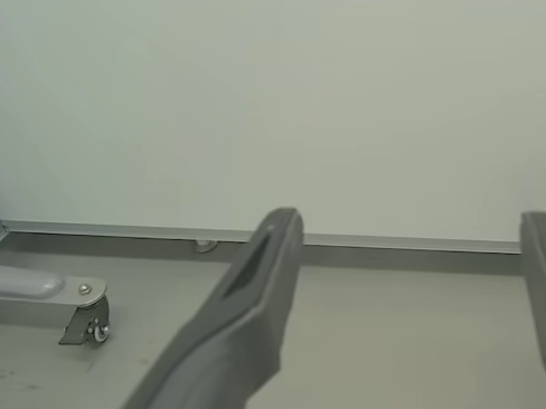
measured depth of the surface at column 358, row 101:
25.2 inches
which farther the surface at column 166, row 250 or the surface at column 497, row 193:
the surface at column 166, row 250
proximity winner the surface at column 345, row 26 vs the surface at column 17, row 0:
the surface at column 345, row 26
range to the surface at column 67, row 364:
30.5 inches
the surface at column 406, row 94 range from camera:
24.3 inches
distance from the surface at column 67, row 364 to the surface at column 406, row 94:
21.7 inches
